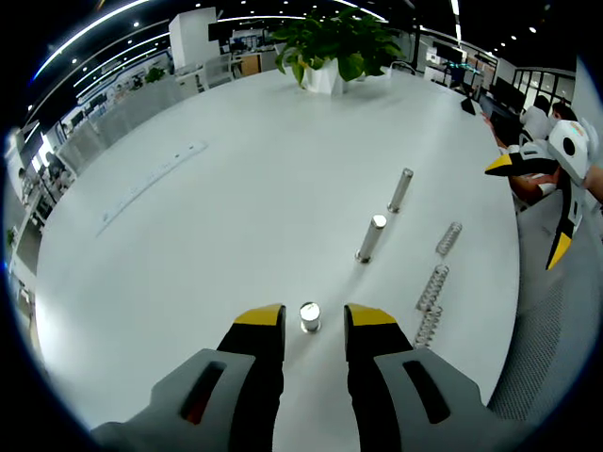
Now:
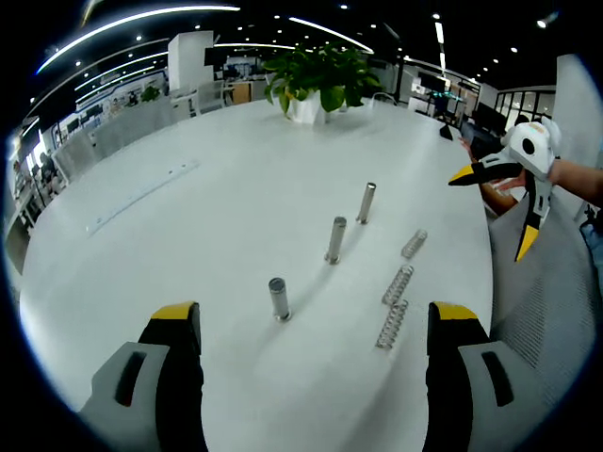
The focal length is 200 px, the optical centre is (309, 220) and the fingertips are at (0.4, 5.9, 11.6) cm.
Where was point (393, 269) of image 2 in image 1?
[428, 269]
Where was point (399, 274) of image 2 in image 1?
[435, 275]
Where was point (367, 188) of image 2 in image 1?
[403, 175]
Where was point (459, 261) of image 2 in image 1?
[491, 259]
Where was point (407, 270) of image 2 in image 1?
[443, 271]
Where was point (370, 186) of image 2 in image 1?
[407, 173]
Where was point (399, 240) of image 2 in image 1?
[433, 234]
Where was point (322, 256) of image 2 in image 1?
[353, 254]
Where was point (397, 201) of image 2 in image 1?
[428, 186]
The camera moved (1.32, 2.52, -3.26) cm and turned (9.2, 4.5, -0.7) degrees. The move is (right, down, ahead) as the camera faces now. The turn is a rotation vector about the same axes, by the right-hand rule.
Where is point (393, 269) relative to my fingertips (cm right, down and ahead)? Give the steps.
Same point in image 1: (428, 269)
Lens distortion: too large to triangulate
Estimated depth ~ 21.4 cm
Right of the camera ~ 9.8 cm
Down from the camera ~ 5.8 cm
Offset = (right, down, depth) - fingertips = (9.8, 5.8, 21.4) - (0.4, 5.9, 11.6) = (9.4, -0.1, 9.8) cm
Between the fingers? no
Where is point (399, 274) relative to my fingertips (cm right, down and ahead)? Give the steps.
Same point in image 1: (435, 275)
Lens distortion: too large to triangulate
Estimated depth ~ 19.9 cm
Right of the camera ~ 10.0 cm
Down from the camera ~ 6.0 cm
Offset = (right, down, depth) - fingertips = (10.0, 6.0, 19.9) - (0.4, 5.9, 11.6) = (9.6, 0.1, 8.3) cm
Between the fingers? no
